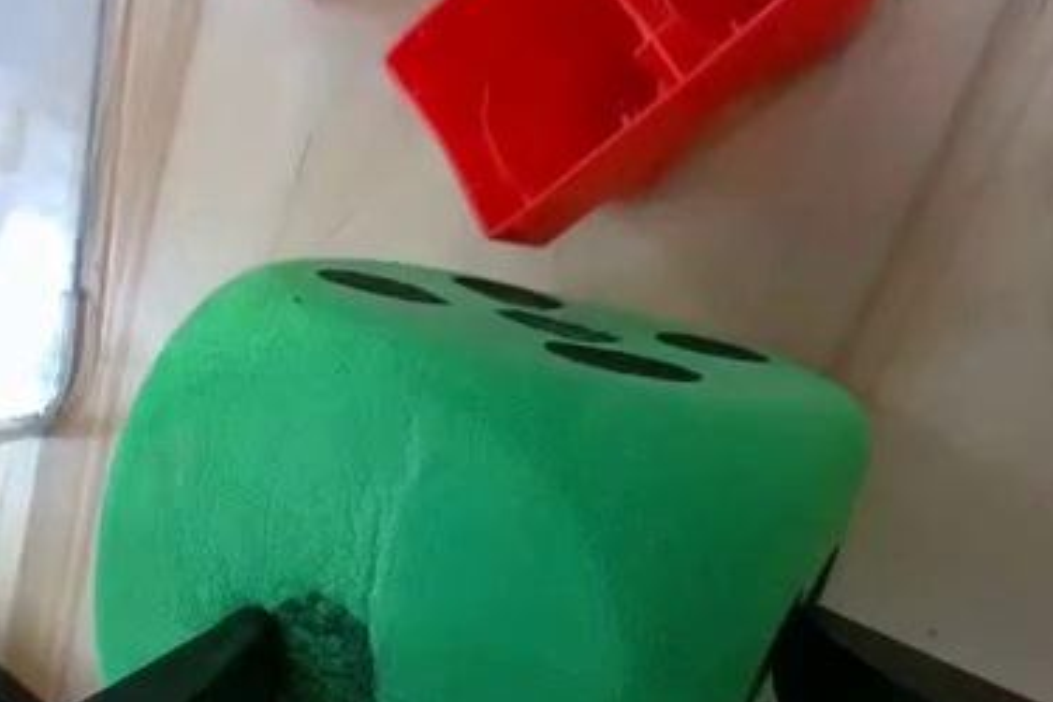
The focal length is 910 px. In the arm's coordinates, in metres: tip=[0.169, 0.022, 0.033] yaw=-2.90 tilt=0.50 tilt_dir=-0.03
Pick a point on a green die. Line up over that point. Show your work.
Green die: pixel (501, 532)
Spot straight below the gripper: (535, 641)
Gap right in the image ≈ 0.006 m (measured in the arm's xy plane; from this camera angle, the point appears left of the landing spot)
Gap up in the image ≈ 0.020 m
Image right, in the arm's axes = (cos(yaw), sin(yaw)) = (cos(-2.90), sin(-2.90)) = (-0.971, -0.239)
Image up, in the arm's axes = (-sin(yaw), cos(yaw)) = (0.239, -0.971)
Move = gap right · image right + gap up · image up = 0.006 · (-0.971, -0.239) + 0.020 · (0.239, -0.971) = (-0.001, -0.021) m
Target = tip + move = (0.169, 0.022) + (-0.001, -0.021) = (0.168, 0.001) m
Length of the move = √((-0.001)² + (-0.021)²) = 0.021 m
Lined up to begin with (within 0.02 m)? 0.021 ≥ 0.02, so no
